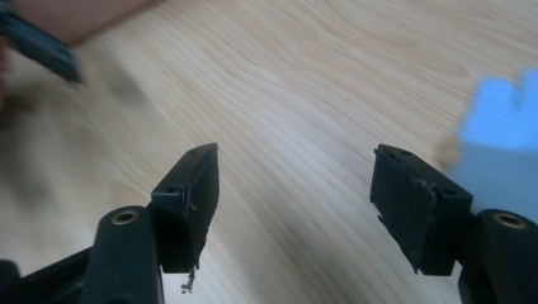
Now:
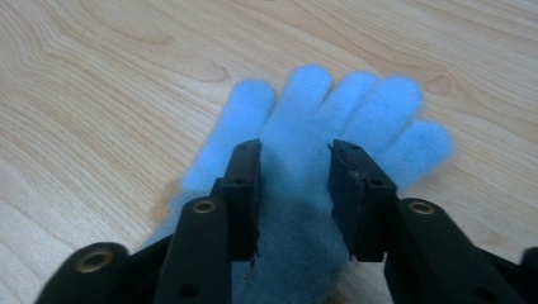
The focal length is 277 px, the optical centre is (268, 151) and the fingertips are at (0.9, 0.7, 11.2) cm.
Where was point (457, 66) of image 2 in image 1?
out of view
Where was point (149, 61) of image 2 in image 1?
[401, 57]
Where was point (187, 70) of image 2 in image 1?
[433, 65]
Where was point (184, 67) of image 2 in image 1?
[430, 63]
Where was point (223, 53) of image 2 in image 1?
[460, 56]
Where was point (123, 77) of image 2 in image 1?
[386, 67]
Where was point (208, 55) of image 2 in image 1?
[447, 56]
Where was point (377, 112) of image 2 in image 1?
out of view
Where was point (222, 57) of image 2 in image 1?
[460, 59]
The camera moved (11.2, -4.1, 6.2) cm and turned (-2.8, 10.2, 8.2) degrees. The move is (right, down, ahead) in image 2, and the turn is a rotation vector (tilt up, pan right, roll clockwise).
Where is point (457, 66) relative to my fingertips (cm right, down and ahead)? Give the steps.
Same point in image 1: out of view, so can't triangulate
Estimated depth ≈ 14.2 cm
Right of the camera = (x - centre x) · depth / focal length = (457 - 268) · 14.2 / 277 = 9.7 cm
Down from the camera = (y - centre y) · depth / focal length = (66 - 151) · 14.2 / 277 = -4.4 cm
From the fingertips = (right, down, depth) - fingertips = (9.7, -4.4, 14.2) - (0.9, 0.7, 11.2) = (8.8, -5.1, 3.0) cm
Between the fingers? no
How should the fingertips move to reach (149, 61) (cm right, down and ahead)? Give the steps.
Same point in image 1: (401, 57)
Lens distortion: small
Corrected for the turn = (401, 57) rotated by (2.8, -10.2, -8.2) degrees = (332, 34)
Disparity in x = 332 - 149 = 183 px
Pixels from centre = 332 - 268 = 64 px
Depth = (focal length · move right - pixels from centre · move ahead) / disparity = (277 · 11.2 - 64 · 6.2) / 183 = (3102.4 - 396.8) / 183 = 2705.6 / 183 = 14.8 cm
Right of the camera = (x - centre x) · depth / focal length = (149 - 268) · 14.8 / 277 = -6.4 cm
Down from the camera = (y - centre y) · depth / focal length = (61 - 151) · 14.8 / 277 = -4.8 cm
From the fingertips = (right, down, depth) - fingertips = (-6.4, -4.8, 14.8) - (0.9, 0.7, 11.2) = (-7.3, -5.5, 3.6) cm
Between the fingers? no
